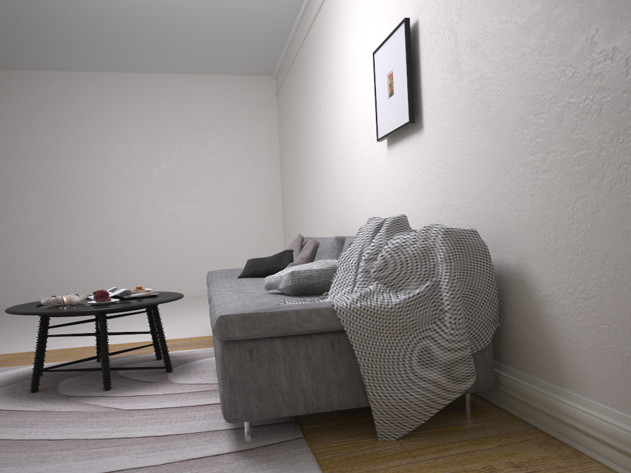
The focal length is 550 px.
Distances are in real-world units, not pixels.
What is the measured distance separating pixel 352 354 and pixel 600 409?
84 cm

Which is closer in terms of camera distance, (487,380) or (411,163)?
(487,380)

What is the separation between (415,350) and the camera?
79.6 inches

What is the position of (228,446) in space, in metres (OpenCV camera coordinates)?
(-0.39, 0.75, 1.97)

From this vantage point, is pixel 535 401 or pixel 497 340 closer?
pixel 535 401

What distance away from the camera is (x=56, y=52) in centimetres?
678

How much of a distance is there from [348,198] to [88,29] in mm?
3876

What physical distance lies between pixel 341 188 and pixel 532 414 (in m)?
2.99

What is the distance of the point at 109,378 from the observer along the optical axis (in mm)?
2825

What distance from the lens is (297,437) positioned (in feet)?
6.64

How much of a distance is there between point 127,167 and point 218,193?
1.31 m

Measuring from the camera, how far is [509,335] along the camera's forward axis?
222 cm

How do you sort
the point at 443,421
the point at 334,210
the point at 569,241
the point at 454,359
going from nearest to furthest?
the point at 569,241 → the point at 454,359 → the point at 443,421 → the point at 334,210

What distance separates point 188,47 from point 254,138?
171 centimetres

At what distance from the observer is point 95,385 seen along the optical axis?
2.92 m

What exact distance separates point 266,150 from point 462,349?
21.7 feet

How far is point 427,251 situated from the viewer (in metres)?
2.14

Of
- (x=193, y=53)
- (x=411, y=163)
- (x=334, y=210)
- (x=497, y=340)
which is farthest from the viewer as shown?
(x=193, y=53)

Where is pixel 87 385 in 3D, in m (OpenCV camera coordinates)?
(-1.34, 0.80, 2.93)

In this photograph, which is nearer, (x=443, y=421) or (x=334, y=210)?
(x=443, y=421)

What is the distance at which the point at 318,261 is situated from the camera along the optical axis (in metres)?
2.86

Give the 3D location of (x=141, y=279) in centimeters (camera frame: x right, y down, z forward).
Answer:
(-278, 60, 774)

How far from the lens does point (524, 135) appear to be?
6.72 feet
